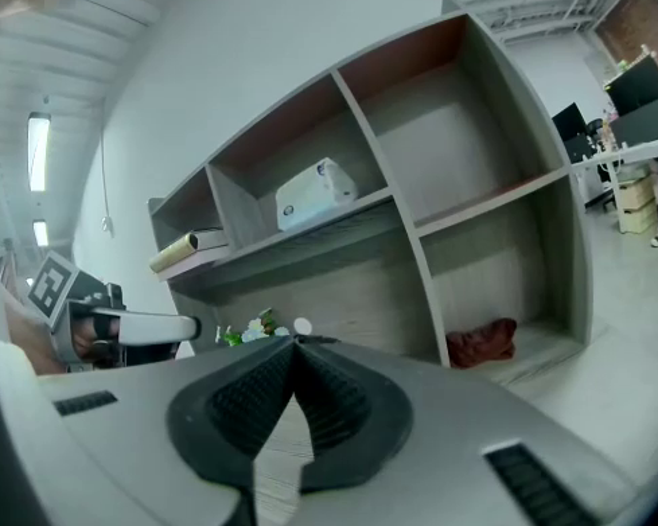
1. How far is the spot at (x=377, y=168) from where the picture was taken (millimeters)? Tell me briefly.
That's 378 mm.
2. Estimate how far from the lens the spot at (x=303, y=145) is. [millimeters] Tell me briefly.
Close to 407 mm.
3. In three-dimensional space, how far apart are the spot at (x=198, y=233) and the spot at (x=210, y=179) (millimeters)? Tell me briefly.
Roughly 123 mm.
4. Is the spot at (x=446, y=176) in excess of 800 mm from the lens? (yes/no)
No.
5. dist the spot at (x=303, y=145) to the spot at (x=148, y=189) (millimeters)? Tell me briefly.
About 757 mm.
